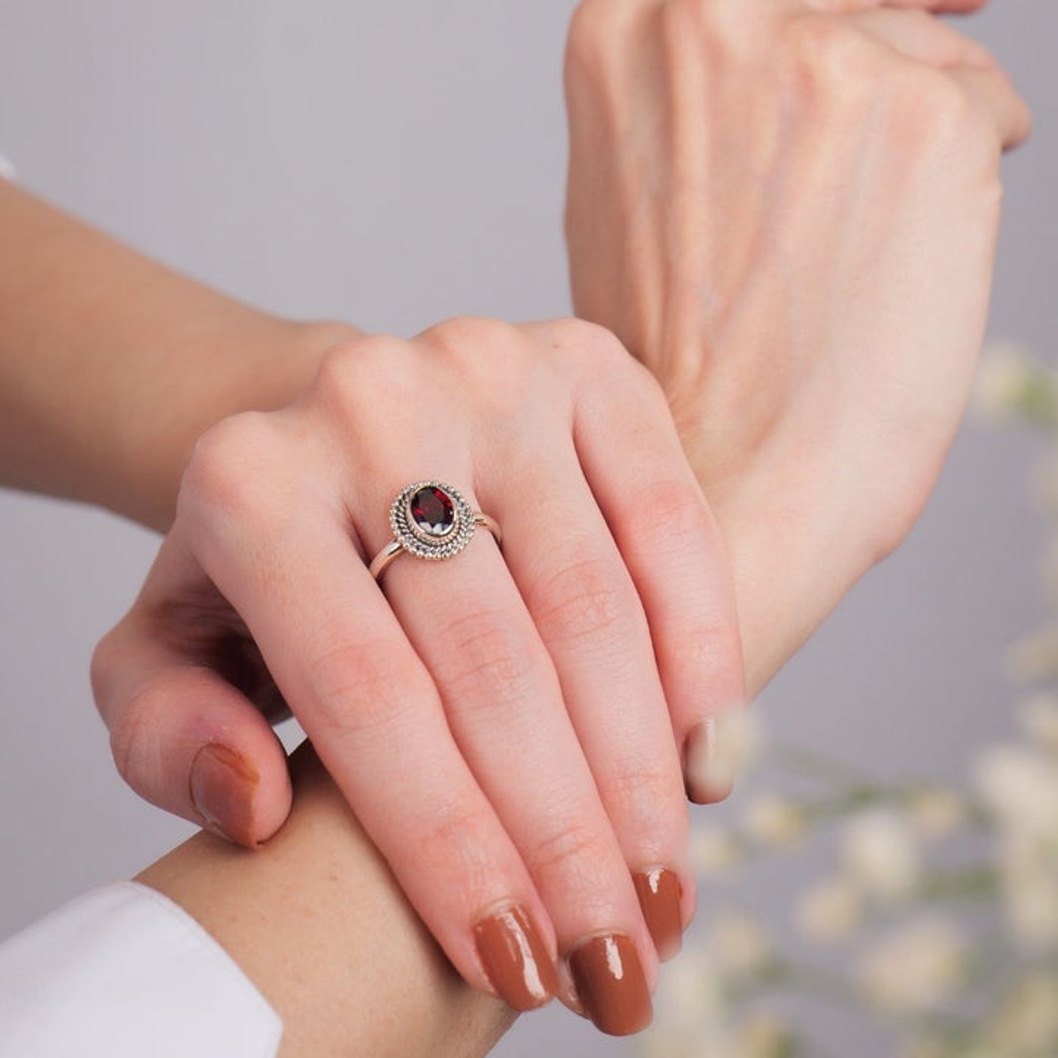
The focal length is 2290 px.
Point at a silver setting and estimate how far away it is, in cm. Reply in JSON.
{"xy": [425, 538], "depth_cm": 32.7}
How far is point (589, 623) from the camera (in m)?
0.330
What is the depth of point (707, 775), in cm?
33.5
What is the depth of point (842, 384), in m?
0.396
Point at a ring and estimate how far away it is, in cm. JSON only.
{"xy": [431, 525], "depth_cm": 32.8}
